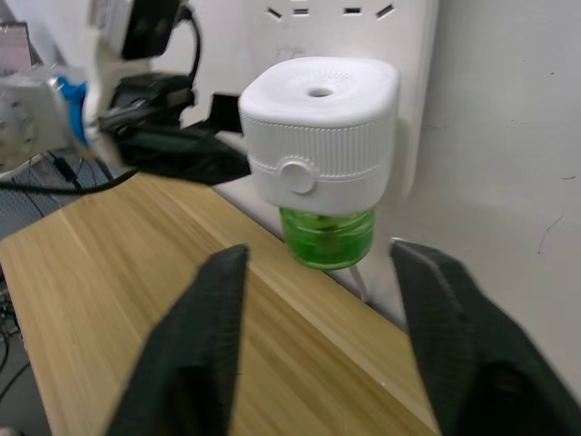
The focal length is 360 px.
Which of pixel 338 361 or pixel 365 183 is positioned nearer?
pixel 365 183

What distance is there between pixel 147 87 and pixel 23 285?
39.1 centimetres

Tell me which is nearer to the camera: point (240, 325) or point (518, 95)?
point (240, 325)

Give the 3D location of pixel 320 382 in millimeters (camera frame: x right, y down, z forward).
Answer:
(26, 144, 304)

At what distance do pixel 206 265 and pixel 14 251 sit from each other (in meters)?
0.556

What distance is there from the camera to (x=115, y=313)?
0.390 metres

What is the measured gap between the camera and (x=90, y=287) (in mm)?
424

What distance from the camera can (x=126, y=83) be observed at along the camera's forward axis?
20.2 centimetres

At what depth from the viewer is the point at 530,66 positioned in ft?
0.492

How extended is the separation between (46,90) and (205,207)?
307 millimetres

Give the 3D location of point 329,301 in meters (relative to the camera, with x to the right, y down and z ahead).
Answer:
(0.039, 0.088, 0.363)

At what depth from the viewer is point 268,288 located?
38.2 centimetres

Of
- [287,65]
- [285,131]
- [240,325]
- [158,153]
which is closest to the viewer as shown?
[240,325]

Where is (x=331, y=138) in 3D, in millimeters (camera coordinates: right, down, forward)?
(13, -25, 114)

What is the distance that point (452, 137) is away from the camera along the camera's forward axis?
0.635 ft

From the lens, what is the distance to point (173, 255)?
44.2cm

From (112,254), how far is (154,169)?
0.309 m

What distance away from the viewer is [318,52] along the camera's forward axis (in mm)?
182

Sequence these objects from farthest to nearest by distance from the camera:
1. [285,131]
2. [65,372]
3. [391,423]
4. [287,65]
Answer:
[65,372] → [391,423] → [287,65] → [285,131]

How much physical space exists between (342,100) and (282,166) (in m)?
0.030

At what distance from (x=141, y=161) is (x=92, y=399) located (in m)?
0.251

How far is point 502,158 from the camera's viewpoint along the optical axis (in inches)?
7.14

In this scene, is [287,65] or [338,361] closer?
[287,65]
